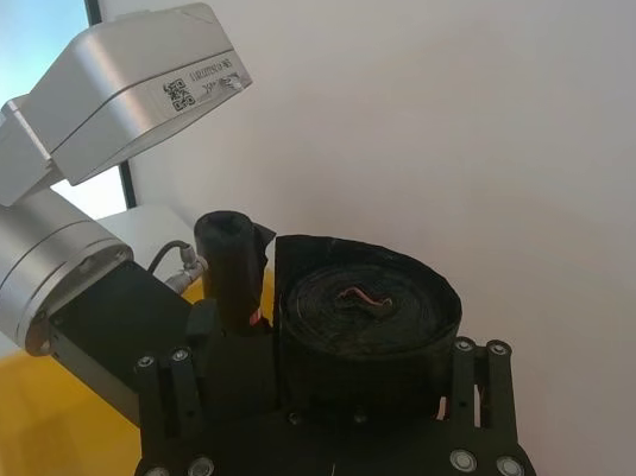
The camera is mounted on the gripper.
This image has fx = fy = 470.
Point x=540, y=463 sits 280 mm from the camera.
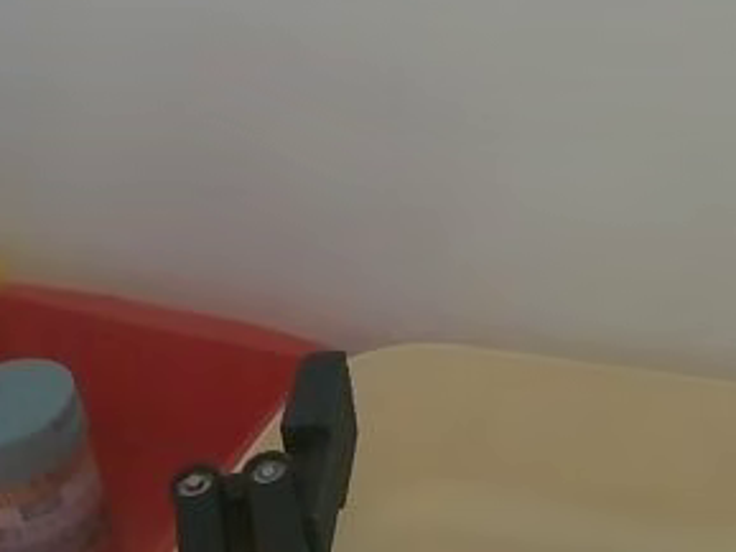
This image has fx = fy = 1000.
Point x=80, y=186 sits 497 mm from the camera.
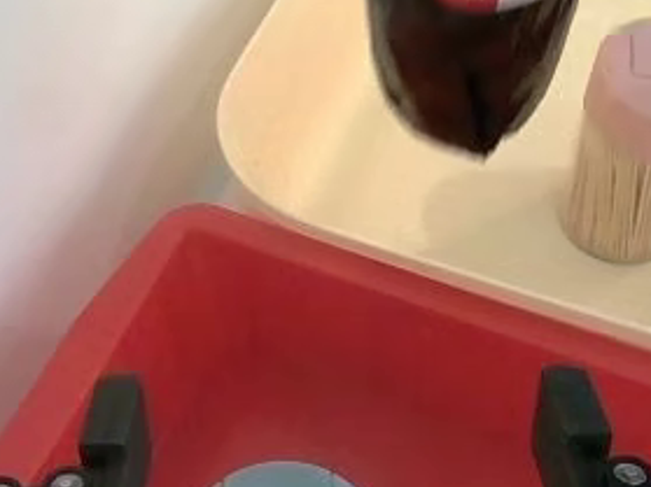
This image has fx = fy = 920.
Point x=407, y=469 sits 308 mm from the camera.
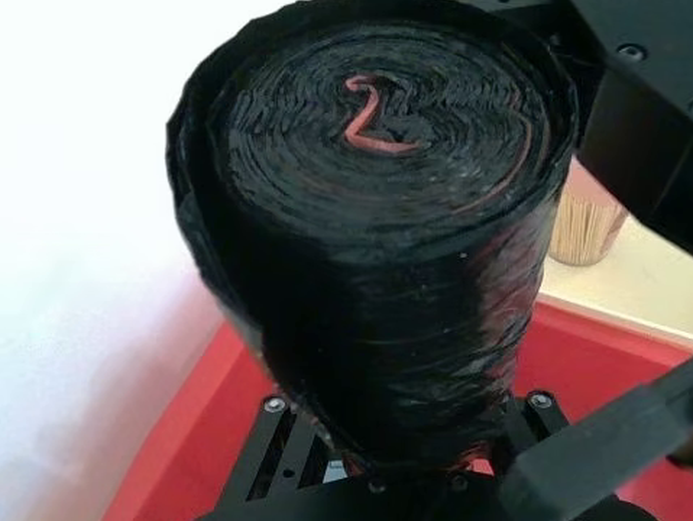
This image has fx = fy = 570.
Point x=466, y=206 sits 72 mm from the camera.
